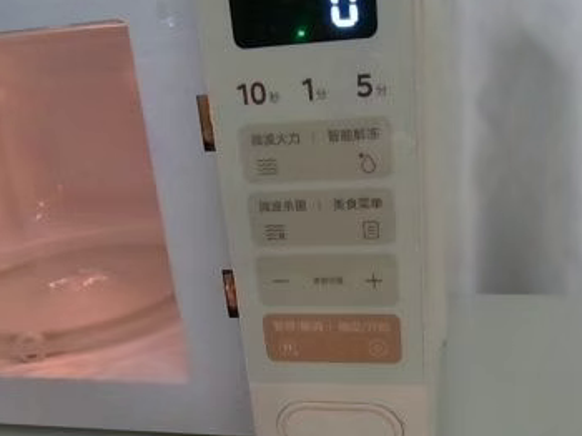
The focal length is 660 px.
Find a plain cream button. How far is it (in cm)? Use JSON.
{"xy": [345, 431], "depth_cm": 29.5}
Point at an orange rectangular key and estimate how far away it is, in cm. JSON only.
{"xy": [333, 338], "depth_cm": 27.8}
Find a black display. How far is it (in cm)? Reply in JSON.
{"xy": [301, 5], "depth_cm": 22.8}
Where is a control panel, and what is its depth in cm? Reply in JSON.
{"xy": [316, 210], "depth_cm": 25.6}
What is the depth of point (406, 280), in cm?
26.1
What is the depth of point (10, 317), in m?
0.42
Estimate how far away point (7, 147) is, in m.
0.58
